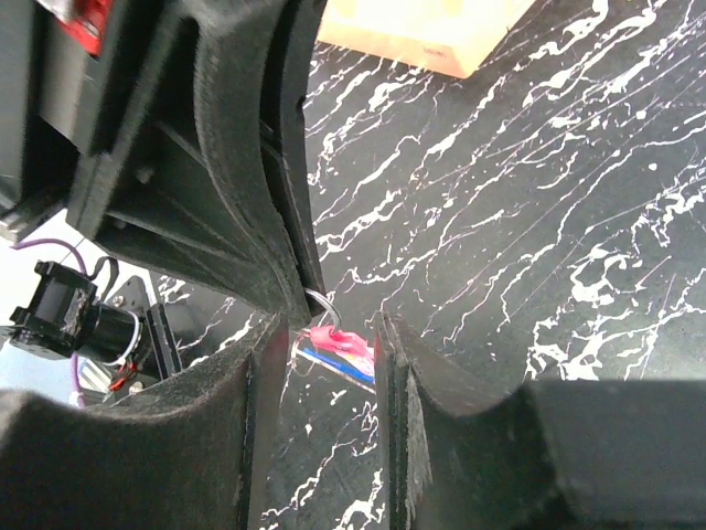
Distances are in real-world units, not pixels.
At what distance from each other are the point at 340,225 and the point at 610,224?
0.23m

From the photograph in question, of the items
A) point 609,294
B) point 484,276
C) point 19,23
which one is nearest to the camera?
point 19,23

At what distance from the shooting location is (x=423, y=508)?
0.07 m

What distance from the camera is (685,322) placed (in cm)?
24.9

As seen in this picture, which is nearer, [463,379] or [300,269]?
[463,379]

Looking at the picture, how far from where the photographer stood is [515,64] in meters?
0.40

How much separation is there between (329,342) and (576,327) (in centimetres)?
18.2

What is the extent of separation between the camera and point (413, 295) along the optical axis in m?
0.35

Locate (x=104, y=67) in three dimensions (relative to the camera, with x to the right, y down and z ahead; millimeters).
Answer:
(-44, -35, 75)

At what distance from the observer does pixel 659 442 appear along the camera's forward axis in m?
0.03

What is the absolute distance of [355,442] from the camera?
0.32 m

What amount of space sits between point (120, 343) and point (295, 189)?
428 millimetres

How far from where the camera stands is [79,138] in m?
0.09

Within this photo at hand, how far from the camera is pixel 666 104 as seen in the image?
0.31m

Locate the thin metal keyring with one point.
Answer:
[323,304]

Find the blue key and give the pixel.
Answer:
[342,362]

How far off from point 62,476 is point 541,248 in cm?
32.1

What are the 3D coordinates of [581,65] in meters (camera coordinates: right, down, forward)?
(0.194, -0.173, 0.365)

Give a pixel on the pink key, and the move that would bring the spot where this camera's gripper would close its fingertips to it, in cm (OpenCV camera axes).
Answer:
(337, 339), offset (0.1, 1.2, 2.8)

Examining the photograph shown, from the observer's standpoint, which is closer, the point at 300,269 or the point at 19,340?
the point at 300,269
